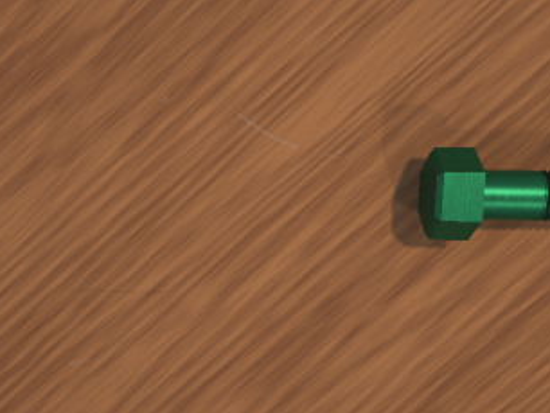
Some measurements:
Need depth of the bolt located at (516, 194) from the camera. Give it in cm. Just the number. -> 24.4
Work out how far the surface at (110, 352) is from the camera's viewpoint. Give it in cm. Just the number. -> 26.2
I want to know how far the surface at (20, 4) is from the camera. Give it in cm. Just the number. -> 25.1
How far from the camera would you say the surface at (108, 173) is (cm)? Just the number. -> 25.7
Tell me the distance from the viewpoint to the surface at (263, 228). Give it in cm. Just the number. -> 26.1
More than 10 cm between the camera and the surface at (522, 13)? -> Yes
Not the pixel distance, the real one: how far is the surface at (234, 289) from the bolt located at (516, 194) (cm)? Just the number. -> 9.3
